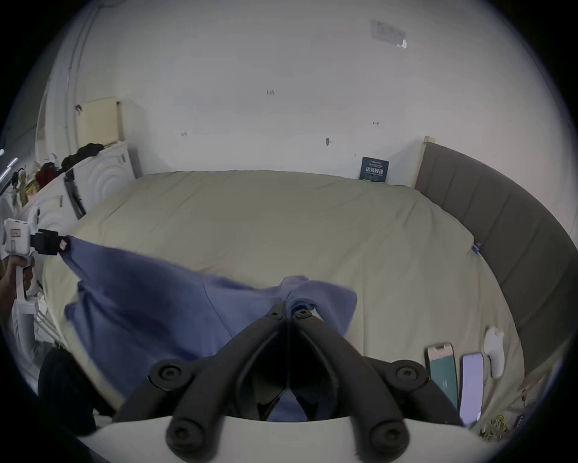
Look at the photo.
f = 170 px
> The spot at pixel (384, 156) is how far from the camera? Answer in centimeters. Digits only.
88
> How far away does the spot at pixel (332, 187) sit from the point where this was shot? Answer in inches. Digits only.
29
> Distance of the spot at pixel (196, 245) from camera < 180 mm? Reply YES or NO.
NO
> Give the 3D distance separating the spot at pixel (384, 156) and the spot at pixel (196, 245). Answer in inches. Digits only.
42
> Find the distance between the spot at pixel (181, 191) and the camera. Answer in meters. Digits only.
0.71
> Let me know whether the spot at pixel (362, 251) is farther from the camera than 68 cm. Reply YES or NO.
NO
